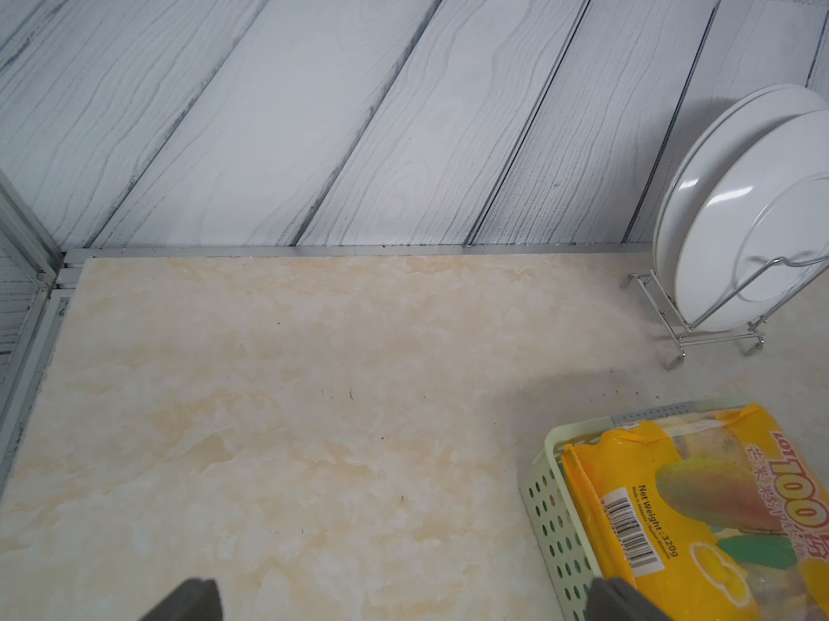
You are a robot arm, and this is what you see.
The gap from the gripper tips to the yellow bag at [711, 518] is around 26 centimetres.
Only counting the approach direction, the basket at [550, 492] is forward of the fingertip plane by 17 centimetres.
From the hand's current position, the basket is to the right.
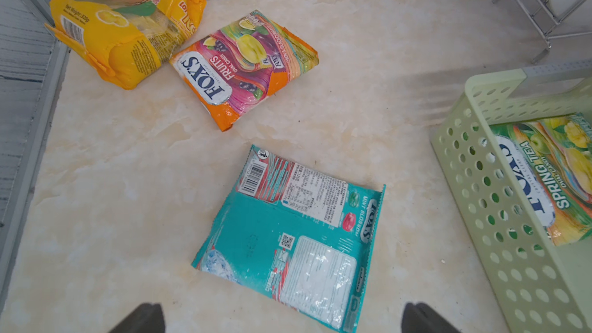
The gap from the gripper tips to the puffy yellow bag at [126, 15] is around 36 centimetres.
Only counting the approach direction, the pale green basket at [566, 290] is forward of the fingertip plane by 6 centimetres.
From the hand's current position, the pale green basket is to the right.
